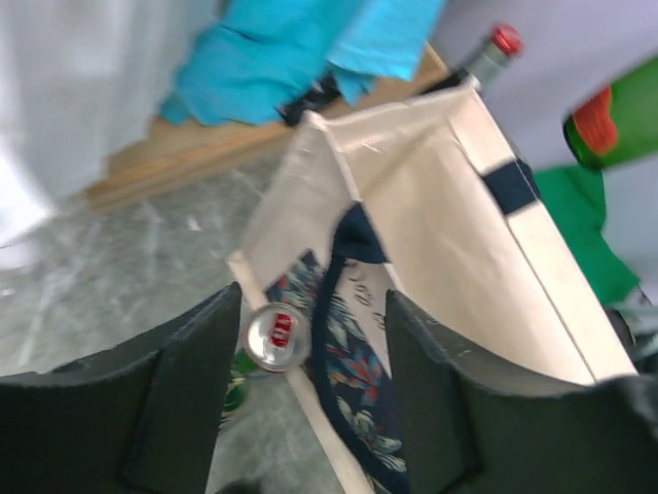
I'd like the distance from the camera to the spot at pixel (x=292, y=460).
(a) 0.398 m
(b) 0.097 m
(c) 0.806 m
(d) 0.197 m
a
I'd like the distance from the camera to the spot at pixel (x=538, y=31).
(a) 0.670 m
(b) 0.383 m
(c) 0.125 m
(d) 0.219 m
a
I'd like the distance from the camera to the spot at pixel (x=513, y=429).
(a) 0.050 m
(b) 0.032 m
a
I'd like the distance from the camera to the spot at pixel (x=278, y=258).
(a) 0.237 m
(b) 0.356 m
b
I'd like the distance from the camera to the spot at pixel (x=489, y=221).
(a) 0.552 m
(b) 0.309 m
b
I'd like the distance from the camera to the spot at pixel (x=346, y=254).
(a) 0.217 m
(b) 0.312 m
a
